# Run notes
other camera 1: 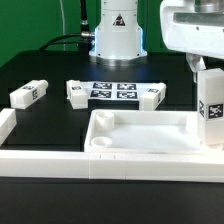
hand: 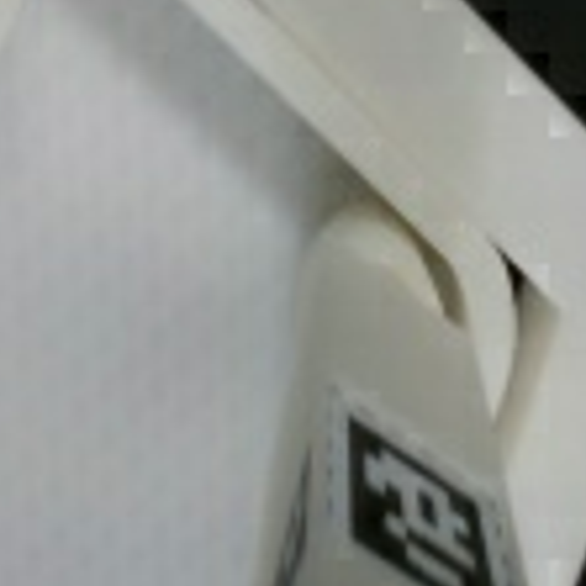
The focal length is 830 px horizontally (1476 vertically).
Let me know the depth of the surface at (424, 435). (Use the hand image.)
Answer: 121 mm
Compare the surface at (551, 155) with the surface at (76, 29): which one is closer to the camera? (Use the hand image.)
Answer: the surface at (551, 155)
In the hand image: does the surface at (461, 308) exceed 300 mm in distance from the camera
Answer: no
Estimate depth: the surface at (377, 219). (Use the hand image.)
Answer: 175 mm
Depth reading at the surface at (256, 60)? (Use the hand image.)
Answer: 162 mm
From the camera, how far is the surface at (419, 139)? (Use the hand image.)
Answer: 162 mm
